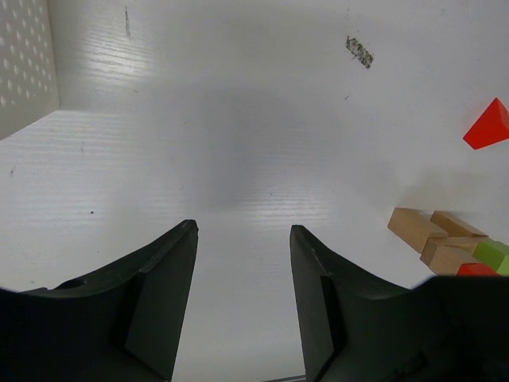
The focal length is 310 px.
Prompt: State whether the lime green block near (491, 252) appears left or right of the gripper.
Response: Aligning the TCP with the lime green block near (491, 252) requires a shift to the right.

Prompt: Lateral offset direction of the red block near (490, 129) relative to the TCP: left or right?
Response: The lateral correction needed for the red block near (490, 129) is to the right.

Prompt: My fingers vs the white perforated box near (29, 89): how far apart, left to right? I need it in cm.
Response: Seen from the wrist camera, the white perforated box is offset from the fingertips by 11.4 cm left.

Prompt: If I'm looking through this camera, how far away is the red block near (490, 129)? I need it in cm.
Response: In camera coordinates, the red block near (490, 129) has a depth of 29.8 cm.

